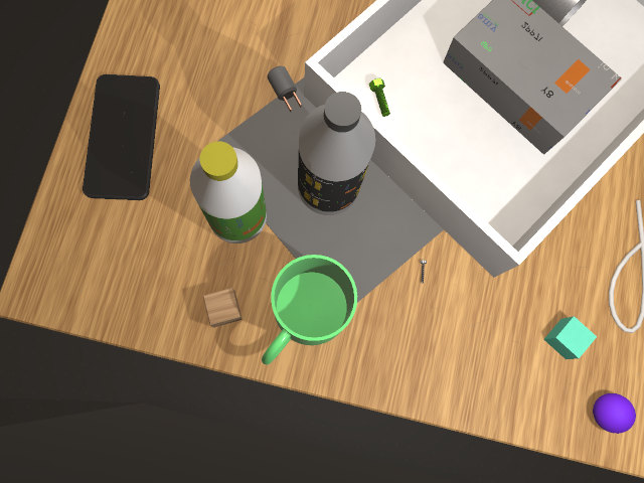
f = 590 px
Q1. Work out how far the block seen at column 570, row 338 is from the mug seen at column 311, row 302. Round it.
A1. Roughly 0.27 m.

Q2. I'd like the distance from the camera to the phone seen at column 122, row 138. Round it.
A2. Roughly 0.66 m.

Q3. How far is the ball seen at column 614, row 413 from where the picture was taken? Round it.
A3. Roughly 0.59 m.

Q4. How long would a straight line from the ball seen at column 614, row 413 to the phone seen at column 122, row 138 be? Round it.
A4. Roughly 0.59 m.

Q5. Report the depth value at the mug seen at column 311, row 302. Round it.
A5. Roughly 0.63 m.

